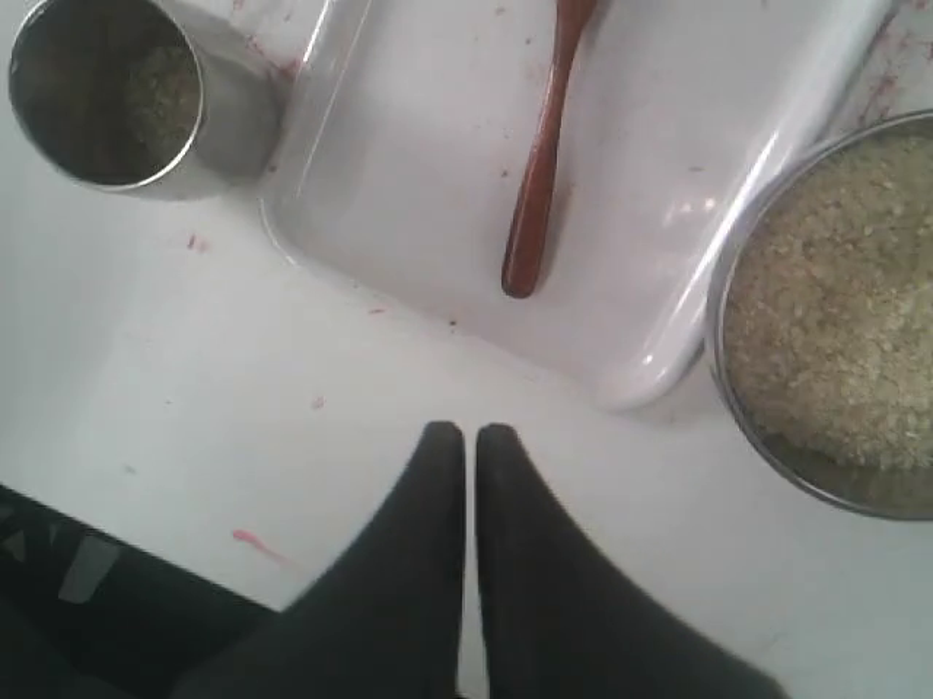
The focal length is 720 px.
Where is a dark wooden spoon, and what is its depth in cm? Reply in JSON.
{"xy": [541, 160], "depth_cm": 29.6}
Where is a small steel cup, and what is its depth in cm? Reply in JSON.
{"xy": [124, 95], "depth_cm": 27.8}
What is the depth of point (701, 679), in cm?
5.7
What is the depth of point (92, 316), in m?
0.331
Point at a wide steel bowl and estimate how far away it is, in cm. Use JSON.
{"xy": [726, 315], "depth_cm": 25.3}
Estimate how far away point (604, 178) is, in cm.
30.0
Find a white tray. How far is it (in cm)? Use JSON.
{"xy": [424, 203], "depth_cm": 30.8}
